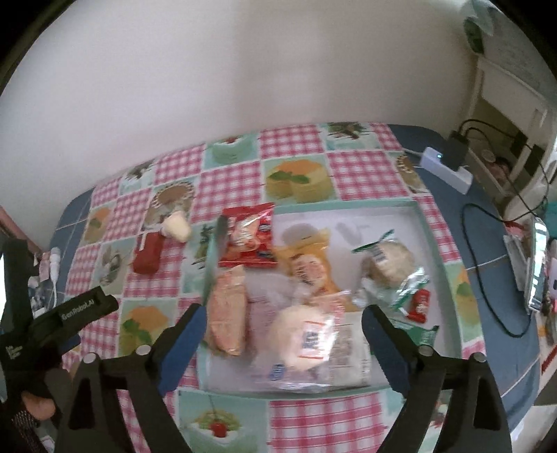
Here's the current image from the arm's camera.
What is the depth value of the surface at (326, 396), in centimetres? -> About 16.3 cm from the camera.
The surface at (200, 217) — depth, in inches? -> Approximately 13.2 in.
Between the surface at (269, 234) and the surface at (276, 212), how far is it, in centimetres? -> Roughly 3.2 cm in a straight line.
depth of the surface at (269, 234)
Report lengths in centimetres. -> 28.5 cm or so.
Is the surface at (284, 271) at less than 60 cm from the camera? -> Yes.
